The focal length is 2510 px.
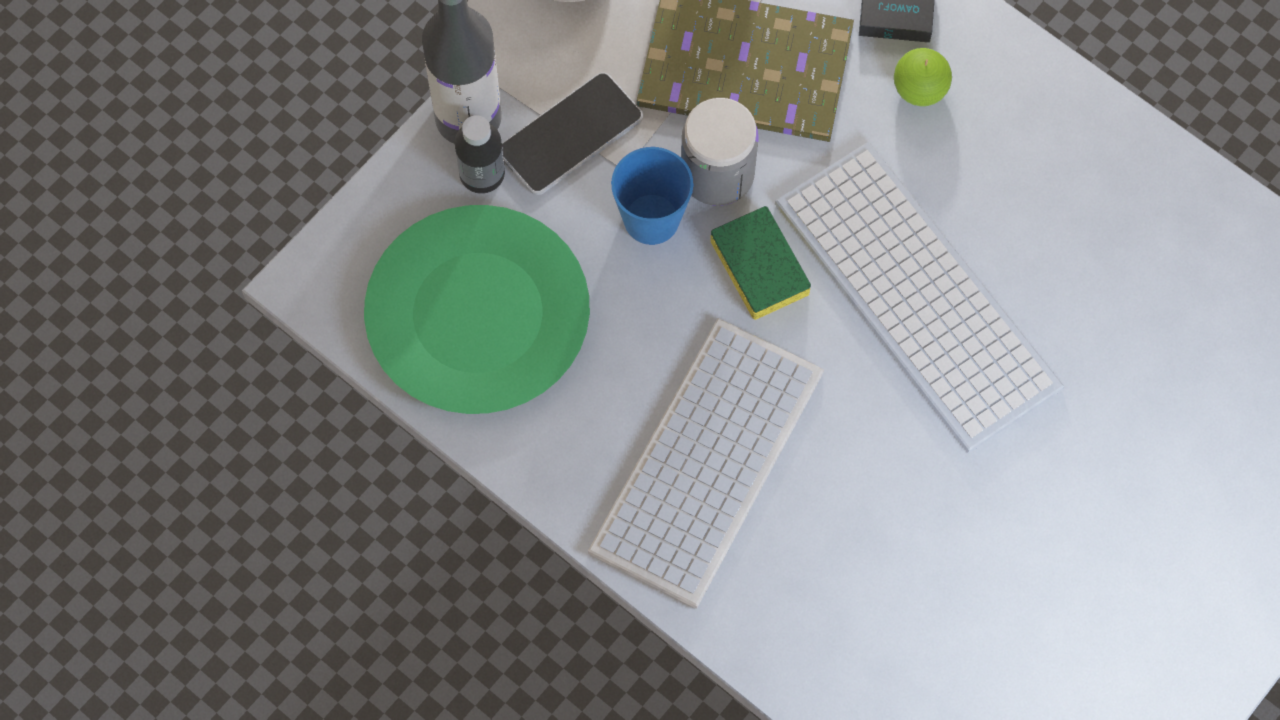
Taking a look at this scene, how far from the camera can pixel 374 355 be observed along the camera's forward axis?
2.73 m

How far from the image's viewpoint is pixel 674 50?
2.87 m

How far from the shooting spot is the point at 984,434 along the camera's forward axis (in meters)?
2.70

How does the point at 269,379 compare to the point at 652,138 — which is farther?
the point at 269,379

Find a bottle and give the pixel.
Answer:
[479,155]

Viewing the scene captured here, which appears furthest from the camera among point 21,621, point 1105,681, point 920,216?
point 21,621

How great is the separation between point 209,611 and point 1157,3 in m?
1.62

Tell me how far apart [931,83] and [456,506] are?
37.98 inches

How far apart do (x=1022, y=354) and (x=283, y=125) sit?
1311 mm

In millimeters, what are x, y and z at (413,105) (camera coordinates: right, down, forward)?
(-326, -366, 3610)

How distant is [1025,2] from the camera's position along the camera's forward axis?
3.67 metres

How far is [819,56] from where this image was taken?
2.87 m

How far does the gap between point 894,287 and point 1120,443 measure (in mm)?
298

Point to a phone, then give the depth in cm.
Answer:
(570,133), 283.4 cm

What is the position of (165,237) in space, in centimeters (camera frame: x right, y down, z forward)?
(-66.8, -17.3, 353.5)

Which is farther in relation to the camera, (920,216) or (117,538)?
(117,538)

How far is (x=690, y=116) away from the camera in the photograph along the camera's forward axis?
272.6 centimetres

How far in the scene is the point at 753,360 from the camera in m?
2.73

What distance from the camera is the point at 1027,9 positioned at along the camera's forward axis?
366.9 centimetres
